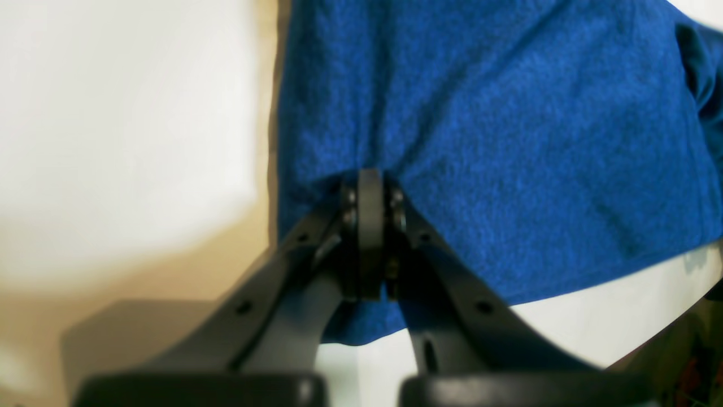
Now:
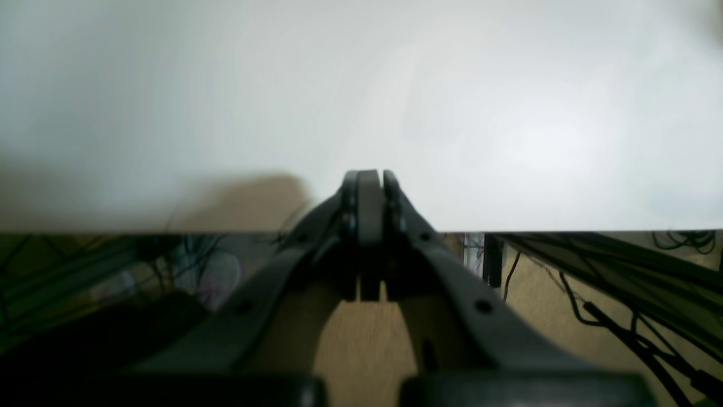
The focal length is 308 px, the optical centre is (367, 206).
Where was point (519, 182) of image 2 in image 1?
out of view
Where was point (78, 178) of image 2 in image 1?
out of view
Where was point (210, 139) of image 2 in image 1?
out of view
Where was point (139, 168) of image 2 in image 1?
out of view
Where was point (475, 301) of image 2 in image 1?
on the gripper
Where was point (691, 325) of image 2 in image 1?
out of view
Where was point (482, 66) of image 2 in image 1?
out of view
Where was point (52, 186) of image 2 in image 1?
out of view
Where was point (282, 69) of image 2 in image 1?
out of view
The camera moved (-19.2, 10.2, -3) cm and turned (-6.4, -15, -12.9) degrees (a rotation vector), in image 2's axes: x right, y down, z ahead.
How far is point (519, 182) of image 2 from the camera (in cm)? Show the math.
Same point in image 1: out of view, so can't triangulate
Depth ≈ 15.4 cm
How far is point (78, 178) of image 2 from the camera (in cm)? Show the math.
Same point in image 1: out of view, so can't triangulate
Depth ≈ 14.2 cm
